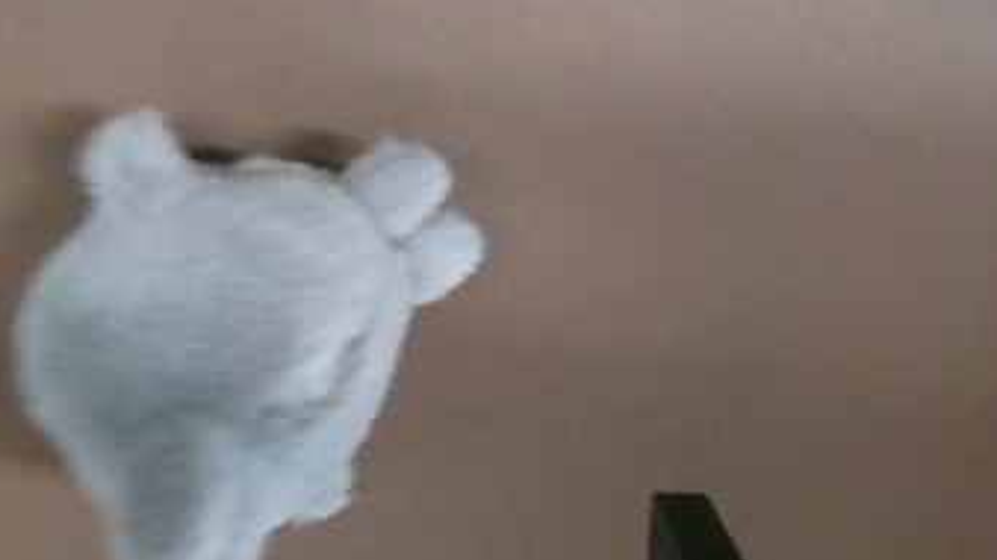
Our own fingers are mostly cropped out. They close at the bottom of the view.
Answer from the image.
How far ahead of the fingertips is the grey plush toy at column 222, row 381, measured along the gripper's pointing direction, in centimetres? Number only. 7.5
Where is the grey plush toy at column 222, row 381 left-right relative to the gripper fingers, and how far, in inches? 0.9 to the left
